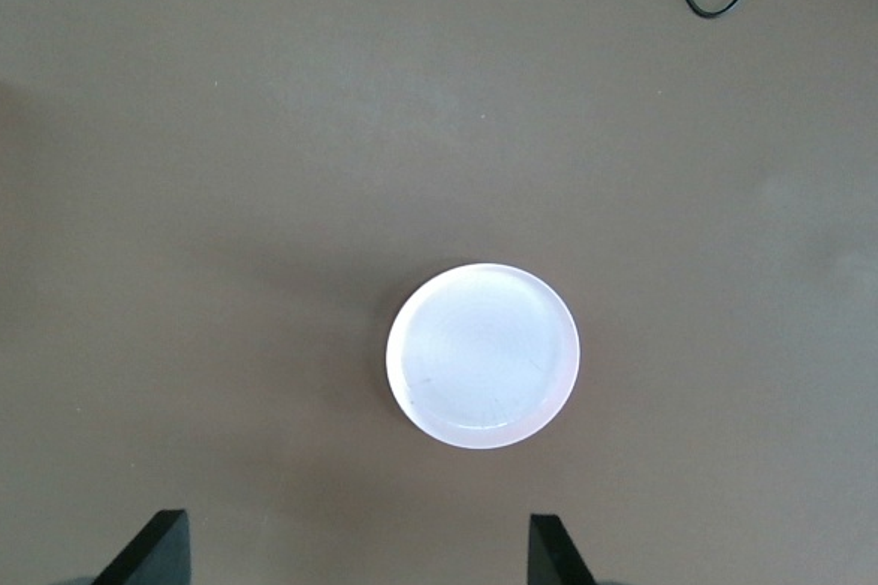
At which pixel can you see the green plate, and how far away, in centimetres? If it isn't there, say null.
null
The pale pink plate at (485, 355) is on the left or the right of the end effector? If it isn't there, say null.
right
